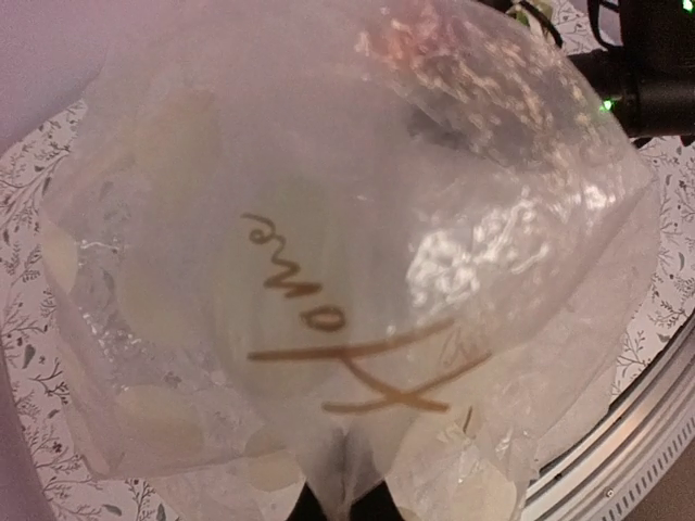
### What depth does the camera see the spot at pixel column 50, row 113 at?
about 43.9 cm

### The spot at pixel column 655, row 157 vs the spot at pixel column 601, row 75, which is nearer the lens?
the spot at pixel column 601, row 75

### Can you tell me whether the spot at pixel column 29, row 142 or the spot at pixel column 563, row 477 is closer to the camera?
the spot at pixel column 563, row 477

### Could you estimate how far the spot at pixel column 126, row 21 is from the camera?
about 40.3 cm

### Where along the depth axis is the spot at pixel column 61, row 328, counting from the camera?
about 32.5 cm

